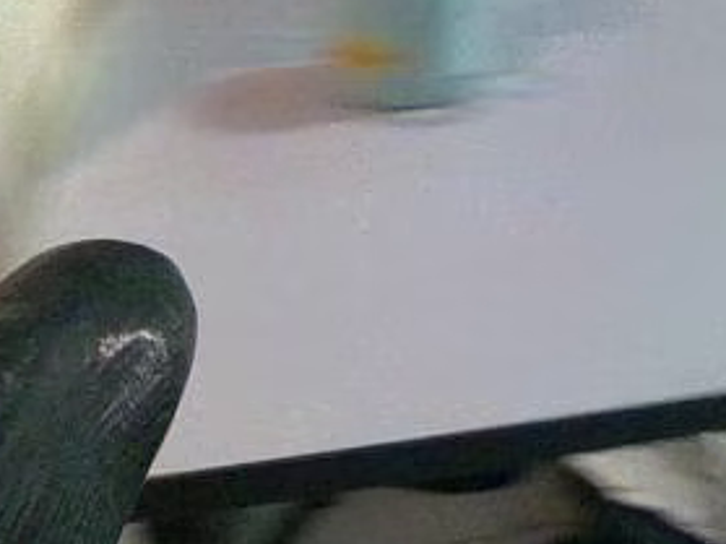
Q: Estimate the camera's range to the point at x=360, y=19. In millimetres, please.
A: Around 463 millimetres
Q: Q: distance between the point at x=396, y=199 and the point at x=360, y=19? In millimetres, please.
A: Around 93 millimetres
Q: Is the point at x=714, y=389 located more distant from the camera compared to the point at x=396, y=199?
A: No
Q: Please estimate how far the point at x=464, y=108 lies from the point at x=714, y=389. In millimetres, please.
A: Around 223 millimetres
